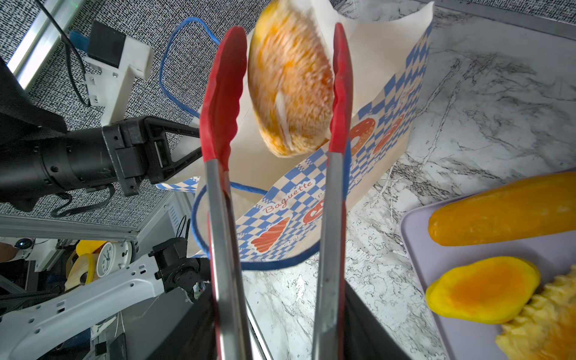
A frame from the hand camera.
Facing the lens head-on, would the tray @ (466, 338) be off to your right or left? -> left
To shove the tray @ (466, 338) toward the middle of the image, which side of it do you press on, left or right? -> right
